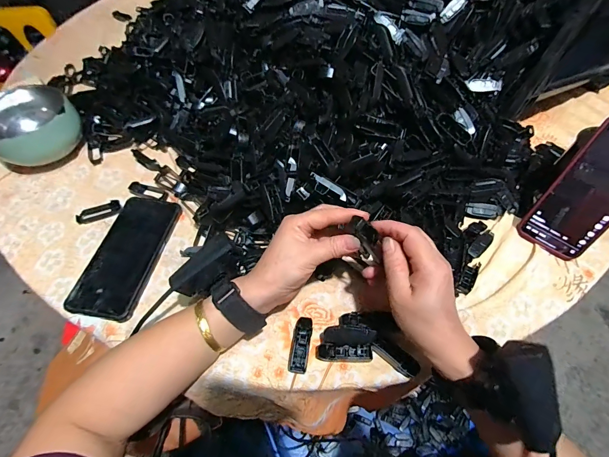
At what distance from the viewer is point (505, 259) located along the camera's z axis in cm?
39.2

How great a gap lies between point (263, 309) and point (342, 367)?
0.107m

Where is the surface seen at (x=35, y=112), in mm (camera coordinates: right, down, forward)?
(-403, -172, 496)

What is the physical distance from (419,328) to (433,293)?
0.104 ft

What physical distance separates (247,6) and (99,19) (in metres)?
0.465

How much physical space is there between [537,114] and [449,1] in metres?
0.259

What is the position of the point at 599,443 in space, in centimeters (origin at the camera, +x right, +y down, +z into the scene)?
(94.7, 68.8, 95.0)

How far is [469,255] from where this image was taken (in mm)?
382

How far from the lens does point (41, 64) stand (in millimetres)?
671

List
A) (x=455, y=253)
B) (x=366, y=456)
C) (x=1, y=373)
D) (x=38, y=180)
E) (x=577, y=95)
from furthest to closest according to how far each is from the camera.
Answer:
(x=1, y=373) > (x=366, y=456) > (x=577, y=95) > (x=38, y=180) > (x=455, y=253)

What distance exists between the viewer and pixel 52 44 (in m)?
0.697

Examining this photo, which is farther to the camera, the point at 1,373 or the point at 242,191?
the point at 1,373

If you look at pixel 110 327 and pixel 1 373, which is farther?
pixel 1 373

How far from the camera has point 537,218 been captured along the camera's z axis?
401 mm

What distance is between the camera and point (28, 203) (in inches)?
18.04

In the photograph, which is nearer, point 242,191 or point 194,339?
point 194,339

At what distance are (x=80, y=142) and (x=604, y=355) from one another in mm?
1669

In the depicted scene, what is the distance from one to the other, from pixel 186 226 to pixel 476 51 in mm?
466

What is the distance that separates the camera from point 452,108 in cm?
42.7

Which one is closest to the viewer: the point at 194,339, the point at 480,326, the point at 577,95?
the point at 194,339

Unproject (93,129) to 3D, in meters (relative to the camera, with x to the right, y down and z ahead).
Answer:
(-0.327, -0.153, 0.510)

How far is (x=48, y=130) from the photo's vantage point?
0.465 metres

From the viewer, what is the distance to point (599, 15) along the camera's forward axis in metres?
0.377
